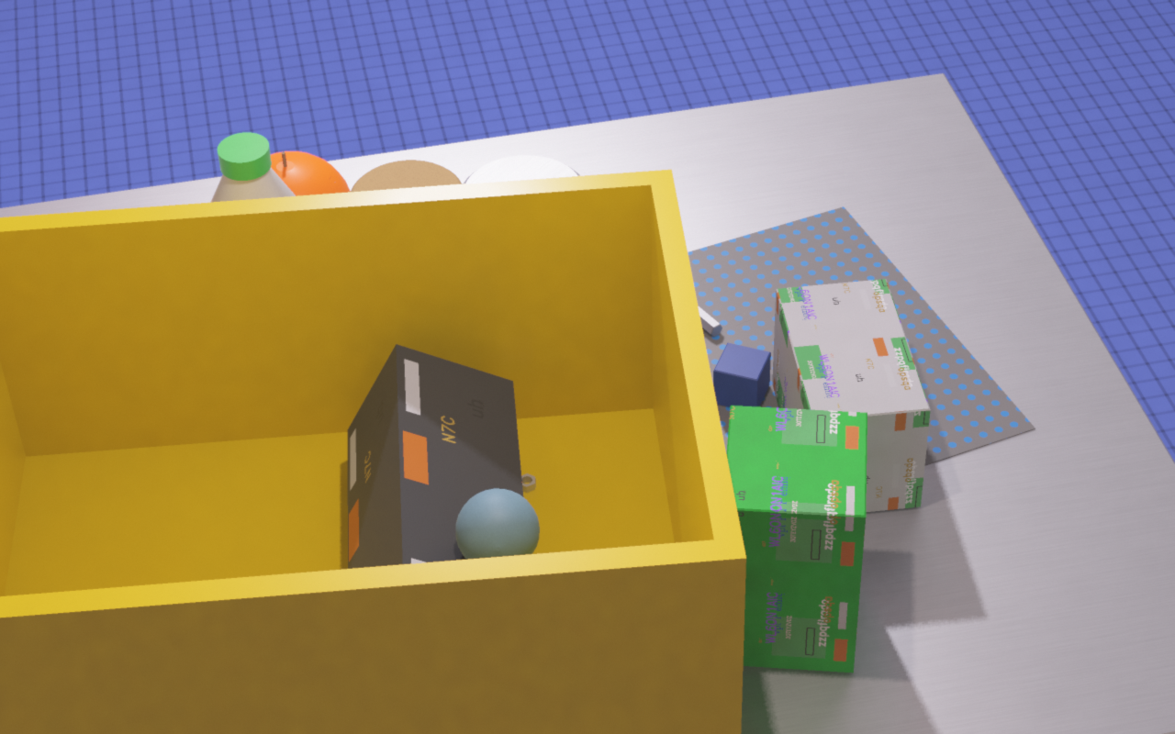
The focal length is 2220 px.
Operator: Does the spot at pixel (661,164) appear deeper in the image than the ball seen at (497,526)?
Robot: Yes
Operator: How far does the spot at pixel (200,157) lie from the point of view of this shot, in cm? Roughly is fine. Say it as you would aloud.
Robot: Two hundred seventy-five centimetres
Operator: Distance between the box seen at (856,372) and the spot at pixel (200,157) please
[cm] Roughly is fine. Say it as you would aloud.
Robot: One hundred sixty-five centimetres
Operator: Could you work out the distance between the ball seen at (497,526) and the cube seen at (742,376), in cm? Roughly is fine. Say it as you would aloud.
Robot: Twenty-six centimetres
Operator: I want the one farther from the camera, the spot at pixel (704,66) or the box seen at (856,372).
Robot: The spot at pixel (704,66)
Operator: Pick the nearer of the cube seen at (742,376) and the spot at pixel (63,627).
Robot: The spot at pixel (63,627)
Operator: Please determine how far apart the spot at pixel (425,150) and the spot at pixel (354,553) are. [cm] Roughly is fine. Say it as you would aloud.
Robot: Forty-three centimetres
